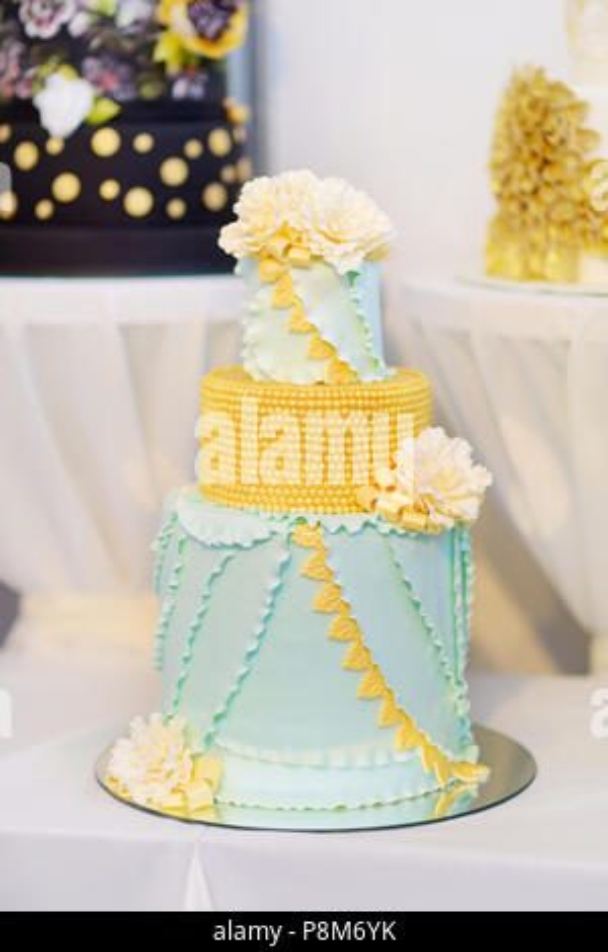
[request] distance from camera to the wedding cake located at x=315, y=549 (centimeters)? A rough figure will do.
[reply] 159
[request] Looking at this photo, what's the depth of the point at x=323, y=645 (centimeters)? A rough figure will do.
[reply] 160
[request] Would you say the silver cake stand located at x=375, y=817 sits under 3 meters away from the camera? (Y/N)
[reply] Y
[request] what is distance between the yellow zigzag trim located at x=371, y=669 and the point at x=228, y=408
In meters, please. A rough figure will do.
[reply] 0.21
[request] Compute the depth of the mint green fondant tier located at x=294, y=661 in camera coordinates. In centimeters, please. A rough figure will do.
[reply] 160
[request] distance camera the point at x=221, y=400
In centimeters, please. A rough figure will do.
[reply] 163
